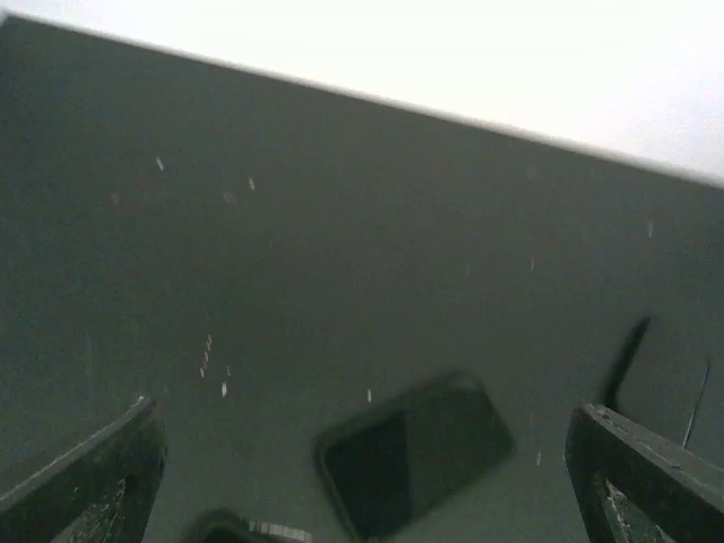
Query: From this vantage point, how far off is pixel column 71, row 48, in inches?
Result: 18.1 in.
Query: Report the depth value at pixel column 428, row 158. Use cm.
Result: 52.5 cm.
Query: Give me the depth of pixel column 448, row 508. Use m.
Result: 0.318 m.
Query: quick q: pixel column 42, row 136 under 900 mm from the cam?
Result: Yes.
